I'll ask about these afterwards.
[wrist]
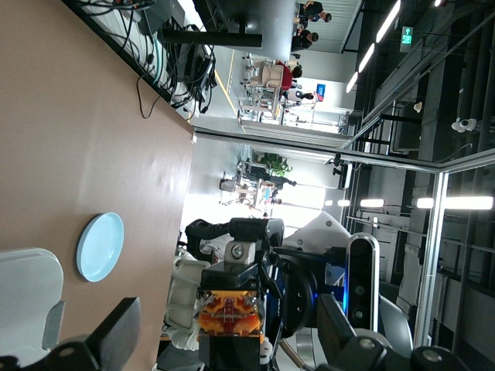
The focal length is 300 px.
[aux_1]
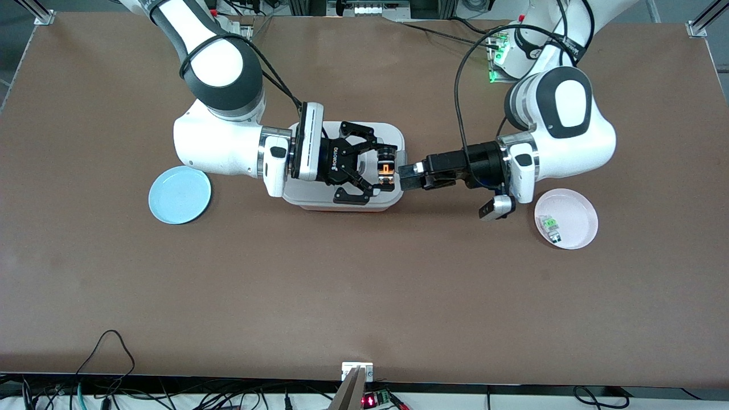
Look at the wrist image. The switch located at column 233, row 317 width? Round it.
4 centimetres
